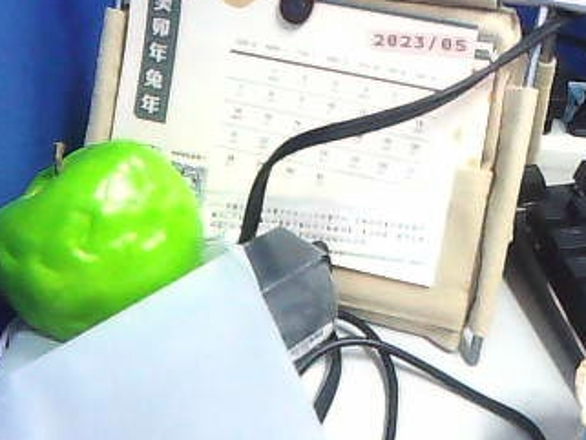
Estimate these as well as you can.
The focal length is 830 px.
In this photo, does the point at x=382, y=322 lie less than 0.7 m from the point the shot was taken from? Return a boolean.
true
is the point at x=362, y=132 more distant from the lens than the point at x=433, y=347
Return a boolean.
false
depth check: the point at x=543, y=245 vs the point at x=437, y=431, which is farther
the point at x=543, y=245
Distance from the point at x=48, y=117 to the point at x=433, y=347 in meters?
0.212 m
Give me the depth of the point at x=48, y=117. Give it in meters.
0.415 m
The point at x=563, y=243 — depth in meters?
0.368 m
